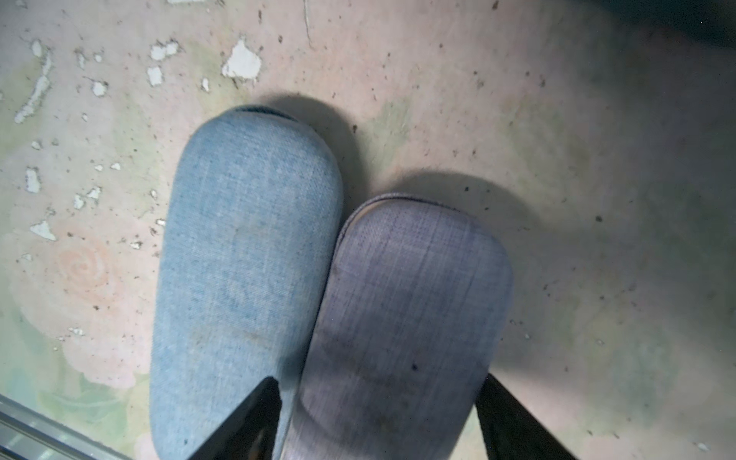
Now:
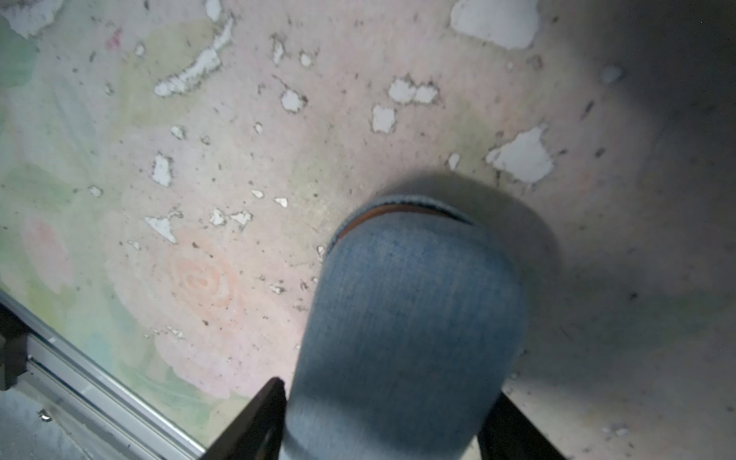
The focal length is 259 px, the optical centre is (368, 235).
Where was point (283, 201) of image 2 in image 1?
[117, 166]
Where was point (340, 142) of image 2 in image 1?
[136, 103]
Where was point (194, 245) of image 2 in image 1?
[69, 234]
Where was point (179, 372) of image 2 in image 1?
[90, 376]
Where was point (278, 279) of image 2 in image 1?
[134, 235]
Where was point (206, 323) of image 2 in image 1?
[96, 308]
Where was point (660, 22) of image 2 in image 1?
out of view
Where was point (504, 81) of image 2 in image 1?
[209, 20]
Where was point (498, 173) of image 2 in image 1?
[233, 79]
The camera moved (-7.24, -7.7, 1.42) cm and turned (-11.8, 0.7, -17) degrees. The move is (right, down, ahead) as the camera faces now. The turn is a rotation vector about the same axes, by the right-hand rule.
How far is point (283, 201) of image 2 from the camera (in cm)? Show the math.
Match in image 1: (117, 166)
Lens distortion: small
Corrected for the turn = (117, 166) rotated by (11.8, -0.7, 17) degrees = (125, 21)
Shift in y = 21 - 201 = -180 px
Pixels from centre = 21 - 235 = -214 px
Depth = (focal length * move down - pixels from centre * move ahead) / shift = (259 * (-7.7) - (-214) * 1.42) / (-180) = (-1994.3 - (-303.88)) / (-180) = -1690.42 / (-180) = 9.4 cm
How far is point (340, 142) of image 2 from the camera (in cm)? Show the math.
Match in image 1: (136, 103)
Lens distortion: small, but non-square pixels can throw off triangulation
Depth ≈ 8.4 cm
